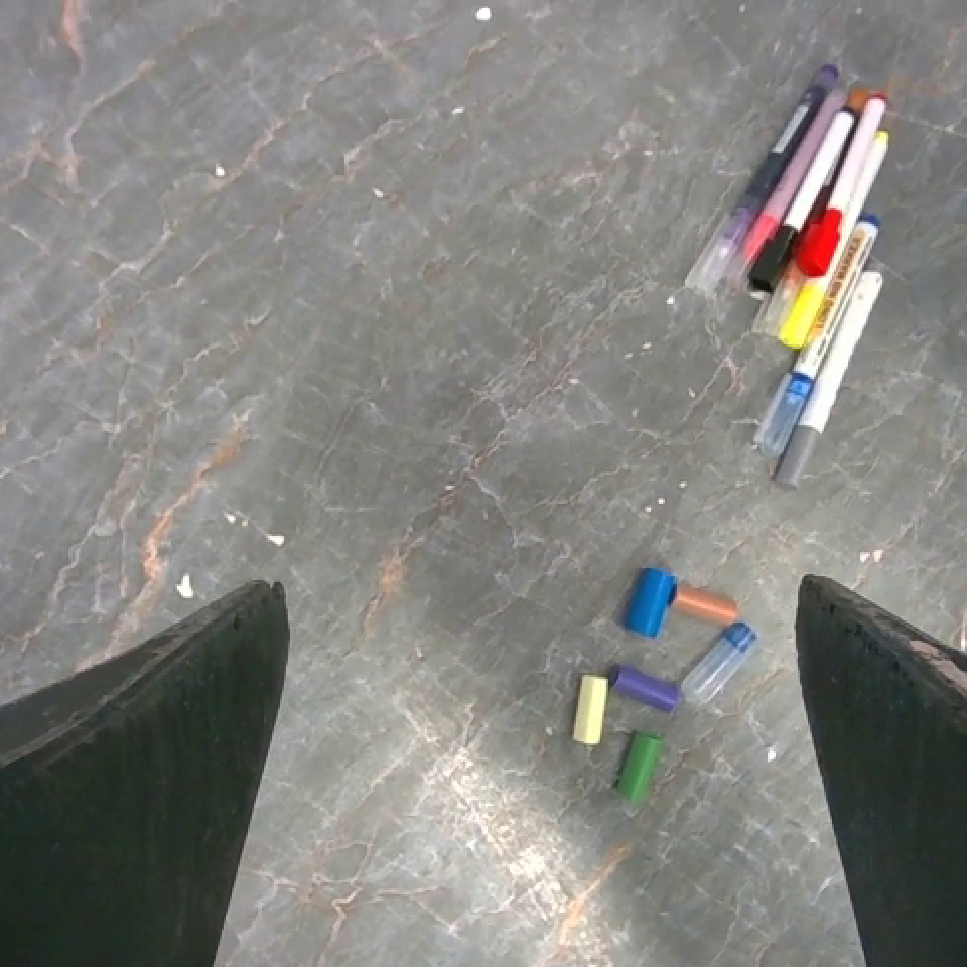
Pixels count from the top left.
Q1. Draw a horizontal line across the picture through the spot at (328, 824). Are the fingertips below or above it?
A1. above

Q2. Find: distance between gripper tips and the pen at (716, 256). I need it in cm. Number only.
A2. 32.5

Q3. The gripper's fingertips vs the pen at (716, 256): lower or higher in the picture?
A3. lower

